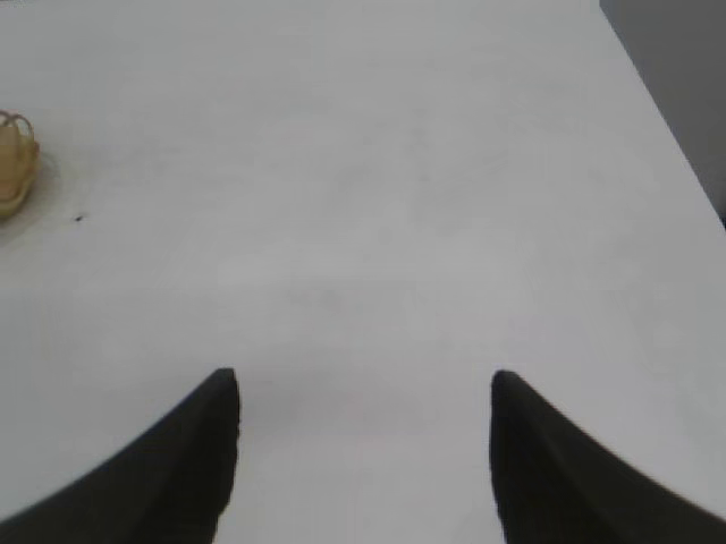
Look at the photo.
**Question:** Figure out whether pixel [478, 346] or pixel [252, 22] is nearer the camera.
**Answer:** Pixel [478, 346]

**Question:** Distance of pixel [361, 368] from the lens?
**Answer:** 34.8 centimetres

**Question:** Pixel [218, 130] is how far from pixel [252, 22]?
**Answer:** 15.0 centimetres

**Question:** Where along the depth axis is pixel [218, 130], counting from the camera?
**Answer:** 47.7 centimetres

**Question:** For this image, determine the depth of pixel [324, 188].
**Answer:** 43.7 centimetres

